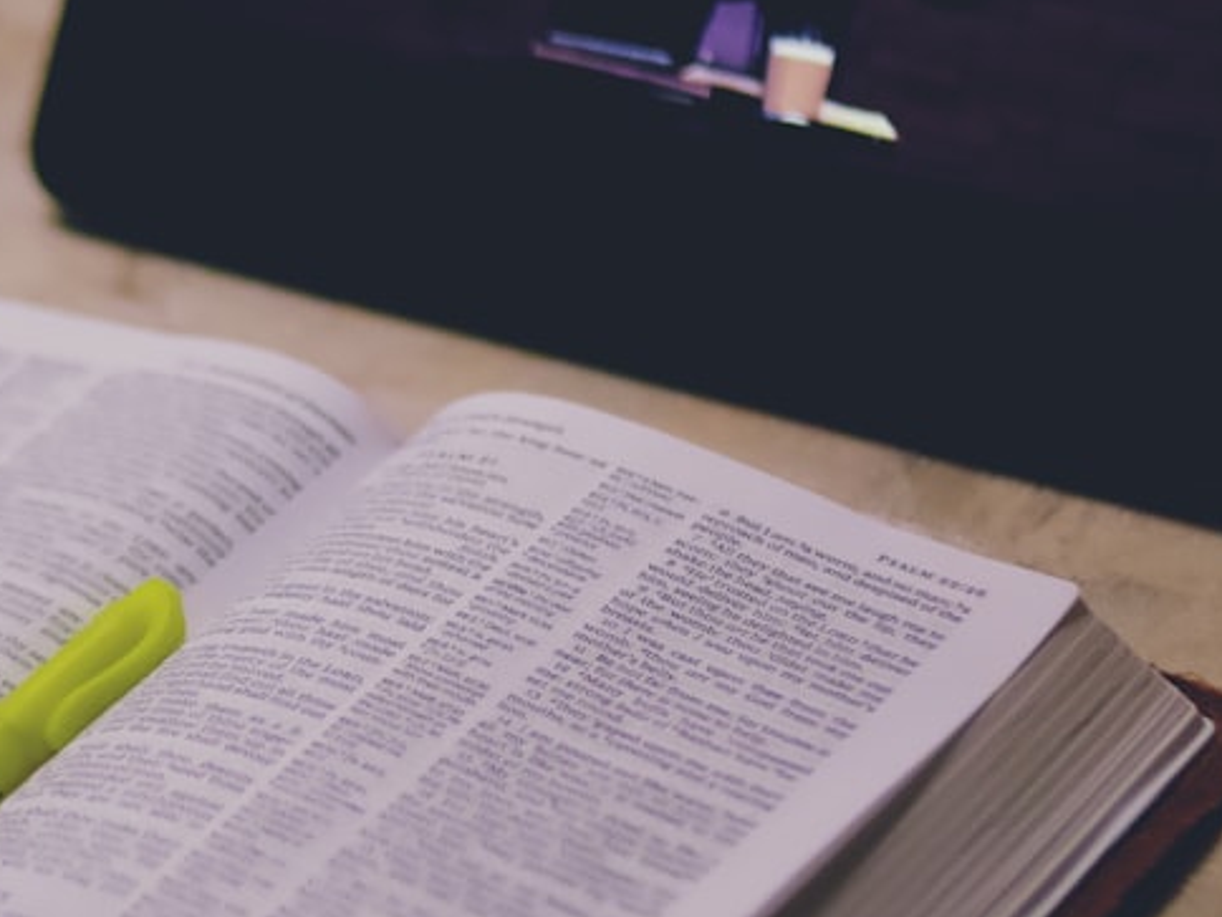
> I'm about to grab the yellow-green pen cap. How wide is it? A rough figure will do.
12 millimeters
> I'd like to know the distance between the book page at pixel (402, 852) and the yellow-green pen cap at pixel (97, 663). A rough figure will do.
81 millimeters
